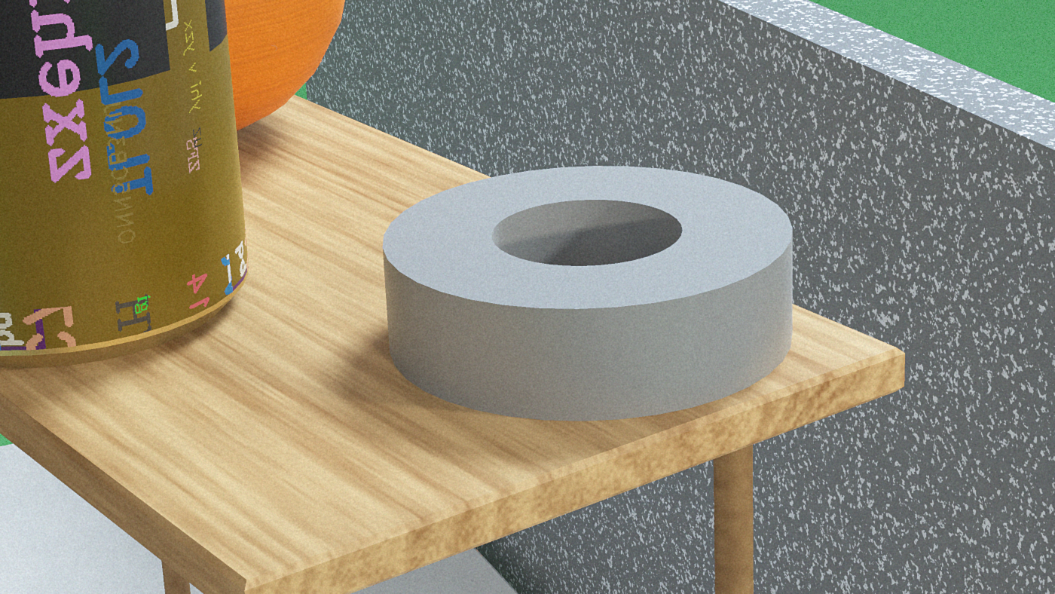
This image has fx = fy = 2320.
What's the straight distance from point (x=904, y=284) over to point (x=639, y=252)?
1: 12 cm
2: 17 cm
2
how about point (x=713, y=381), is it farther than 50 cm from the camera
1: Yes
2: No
2
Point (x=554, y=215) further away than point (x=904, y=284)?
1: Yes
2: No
2
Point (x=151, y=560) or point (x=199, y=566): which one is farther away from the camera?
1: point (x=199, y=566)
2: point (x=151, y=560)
2
